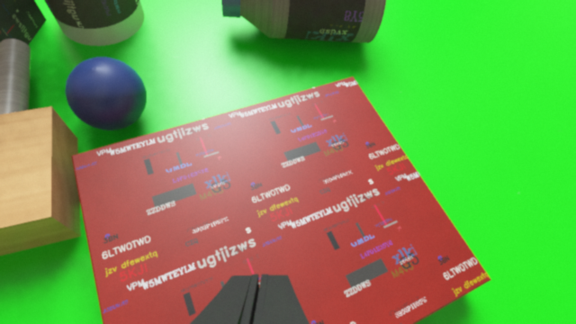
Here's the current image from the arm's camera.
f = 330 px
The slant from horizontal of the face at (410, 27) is 0°.
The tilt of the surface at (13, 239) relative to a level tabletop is 90°.
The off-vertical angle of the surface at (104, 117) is 12°.
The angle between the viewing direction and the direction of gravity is 29°.
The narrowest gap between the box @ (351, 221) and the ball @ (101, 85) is 17 mm.
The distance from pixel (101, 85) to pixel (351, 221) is 152 mm.
